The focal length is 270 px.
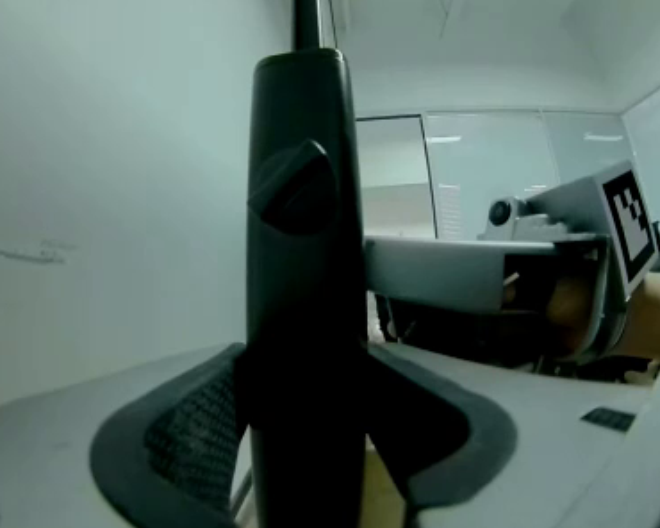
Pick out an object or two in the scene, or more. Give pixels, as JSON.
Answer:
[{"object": "black stand post", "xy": [304, 345]}]

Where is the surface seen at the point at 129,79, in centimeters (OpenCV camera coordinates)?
(-41.3, -36.6, 38.0)

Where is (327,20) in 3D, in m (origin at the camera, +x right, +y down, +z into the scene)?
(0.025, -2.207, 1.852)

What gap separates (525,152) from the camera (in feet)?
6.53

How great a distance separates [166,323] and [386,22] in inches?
117.54

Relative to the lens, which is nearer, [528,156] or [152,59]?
[152,59]

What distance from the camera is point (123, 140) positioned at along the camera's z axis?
0.40 m

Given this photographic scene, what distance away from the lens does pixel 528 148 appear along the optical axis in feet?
6.50

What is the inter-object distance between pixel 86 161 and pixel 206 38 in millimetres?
664

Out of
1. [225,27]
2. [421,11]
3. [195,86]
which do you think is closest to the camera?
[195,86]

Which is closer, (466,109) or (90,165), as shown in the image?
(90,165)

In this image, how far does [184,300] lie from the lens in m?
0.62

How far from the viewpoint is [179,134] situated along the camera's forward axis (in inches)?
22.68

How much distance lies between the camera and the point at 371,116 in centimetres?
209.5

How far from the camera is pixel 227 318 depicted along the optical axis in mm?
837

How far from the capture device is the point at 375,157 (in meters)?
2.20

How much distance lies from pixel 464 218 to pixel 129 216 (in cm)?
226.0

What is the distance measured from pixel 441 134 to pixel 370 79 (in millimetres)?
820
